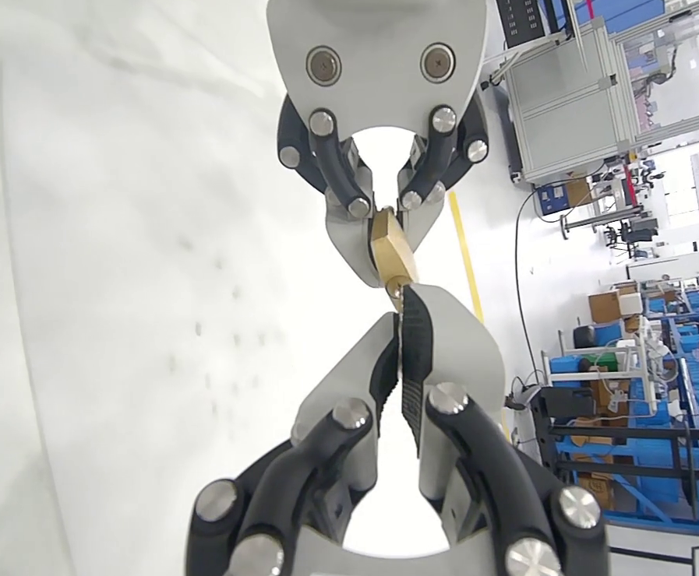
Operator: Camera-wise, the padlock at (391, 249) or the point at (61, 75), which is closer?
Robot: padlock at (391, 249)
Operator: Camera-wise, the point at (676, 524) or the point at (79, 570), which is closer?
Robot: point at (79, 570)
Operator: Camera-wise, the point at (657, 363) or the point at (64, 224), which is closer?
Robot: point at (64, 224)
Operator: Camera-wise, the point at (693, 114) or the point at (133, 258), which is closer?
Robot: point at (133, 258)
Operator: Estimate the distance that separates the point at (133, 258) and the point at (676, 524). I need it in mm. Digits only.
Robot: 3235
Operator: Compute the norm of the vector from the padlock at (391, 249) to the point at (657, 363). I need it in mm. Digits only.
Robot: 3350
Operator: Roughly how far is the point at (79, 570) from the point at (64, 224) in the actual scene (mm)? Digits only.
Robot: 166
